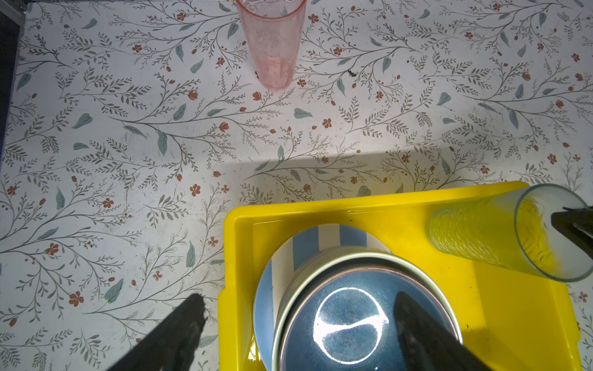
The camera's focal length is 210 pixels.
Prompt: how far forward must the claw go to be level with the blue-white striped plate near [326, 236]
(in cm) Leave out the unit.
Response: 15.7

Prompt: How far in the gripper's pointing direction does the pink tumbler near [272, 19] lie beyond the fingertips in cm? Leave out the unit.
Response: 21.0

Prompt: In your own frame, how far and which ways do you need to move to touch the yellow plastic bin near [513, 308] in cm? Leave out the unit. Positive means right and up and forward.
Response: (28.4, -16.6, 11.0)

Prompt: do i go right to grab the pink tumbler near [272, 19]? Reply YES or NO.
Response: NO.

Prompt: The pink tumbler near [272, 19] - up or down from the gripper axis in the wrist image?
Response: up

Prompt: For alignment with the blue-white striped plate near [326, 236], is a left correction of the hand required? Reply YES or NO.
Response: NO.

